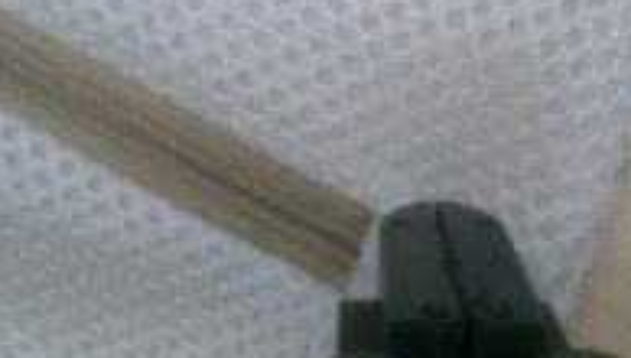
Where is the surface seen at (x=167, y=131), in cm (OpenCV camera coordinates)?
(-2.3, -0.7, 11.5)

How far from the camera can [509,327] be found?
0.066m

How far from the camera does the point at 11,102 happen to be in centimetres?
12.7

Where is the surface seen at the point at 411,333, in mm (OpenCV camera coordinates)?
(10, 15, 69)

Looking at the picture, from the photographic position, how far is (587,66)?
10.6cm

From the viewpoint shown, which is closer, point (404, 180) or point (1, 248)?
point (404, 180)

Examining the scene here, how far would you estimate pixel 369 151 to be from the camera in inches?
4.01

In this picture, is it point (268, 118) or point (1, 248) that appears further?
point (1, 248)

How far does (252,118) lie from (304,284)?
2.6 cm

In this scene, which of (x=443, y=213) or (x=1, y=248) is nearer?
(x=443, y=213)

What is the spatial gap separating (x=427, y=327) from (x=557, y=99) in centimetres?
5.4

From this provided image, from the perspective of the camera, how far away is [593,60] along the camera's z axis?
0.106m

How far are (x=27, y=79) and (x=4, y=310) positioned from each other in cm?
4.1

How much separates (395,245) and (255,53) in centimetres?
5.0

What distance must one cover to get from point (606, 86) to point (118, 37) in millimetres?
81

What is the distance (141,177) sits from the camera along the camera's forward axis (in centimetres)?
12.0

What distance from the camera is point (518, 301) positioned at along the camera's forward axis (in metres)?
0.069

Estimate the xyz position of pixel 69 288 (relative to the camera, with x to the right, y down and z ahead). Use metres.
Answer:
(-0.042, 0.019, 0.125)

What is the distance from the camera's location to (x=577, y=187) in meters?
0.107

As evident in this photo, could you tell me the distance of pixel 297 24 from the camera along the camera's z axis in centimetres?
11.8

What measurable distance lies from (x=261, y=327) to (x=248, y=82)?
0.124ft
